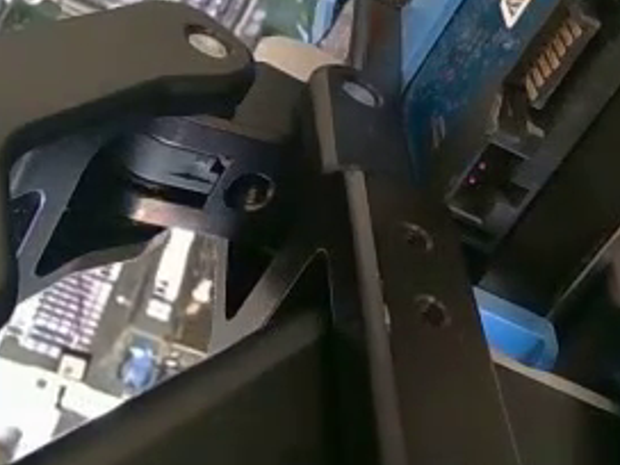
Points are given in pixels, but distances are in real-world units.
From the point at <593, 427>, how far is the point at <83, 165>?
around 6.0 cm
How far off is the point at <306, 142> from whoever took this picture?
around 10.8 cm
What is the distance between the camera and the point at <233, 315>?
around 11.0 cm
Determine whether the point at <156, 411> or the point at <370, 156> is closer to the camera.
the point at <156, 411>
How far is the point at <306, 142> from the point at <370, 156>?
around 1.0 cm
